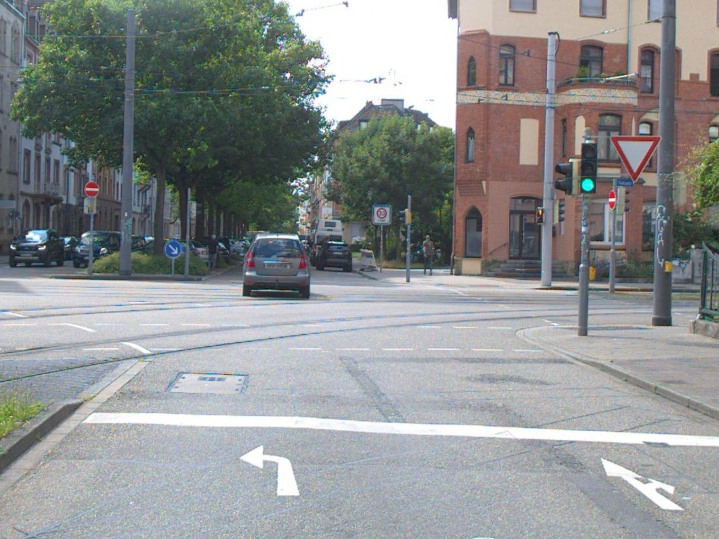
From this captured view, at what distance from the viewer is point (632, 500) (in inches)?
257

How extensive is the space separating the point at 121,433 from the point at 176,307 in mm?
14615

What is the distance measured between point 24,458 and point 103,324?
10.5 metres

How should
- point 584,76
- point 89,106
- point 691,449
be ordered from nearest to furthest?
point 691,449 < point 89,106 < point 584,76

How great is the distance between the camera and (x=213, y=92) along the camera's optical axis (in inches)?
1925

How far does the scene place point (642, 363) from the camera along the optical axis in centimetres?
1383

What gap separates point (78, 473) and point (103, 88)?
122 ft

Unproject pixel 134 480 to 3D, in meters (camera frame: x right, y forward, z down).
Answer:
(-1.39, 6.63, 1.25)

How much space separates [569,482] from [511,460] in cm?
66

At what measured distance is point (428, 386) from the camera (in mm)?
11492

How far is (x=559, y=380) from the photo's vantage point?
491 inches

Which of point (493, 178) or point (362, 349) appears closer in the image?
point (362, 349)

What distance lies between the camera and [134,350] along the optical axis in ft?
45.7

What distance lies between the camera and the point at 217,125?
43520 millimetres

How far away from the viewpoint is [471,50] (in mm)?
50053

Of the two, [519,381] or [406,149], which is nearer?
[519,381]

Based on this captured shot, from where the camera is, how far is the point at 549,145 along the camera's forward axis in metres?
50.6

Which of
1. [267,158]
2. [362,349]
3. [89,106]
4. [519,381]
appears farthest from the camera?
[267,158]

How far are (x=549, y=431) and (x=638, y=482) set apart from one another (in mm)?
1975

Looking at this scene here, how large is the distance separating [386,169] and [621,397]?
206 ft

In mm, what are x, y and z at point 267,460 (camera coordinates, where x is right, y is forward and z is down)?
(-630, 7334, 1244)

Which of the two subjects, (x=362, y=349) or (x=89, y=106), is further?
(x=89, y=106)

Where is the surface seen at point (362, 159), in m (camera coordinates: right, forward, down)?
(0.15, 72.99, -7.18)
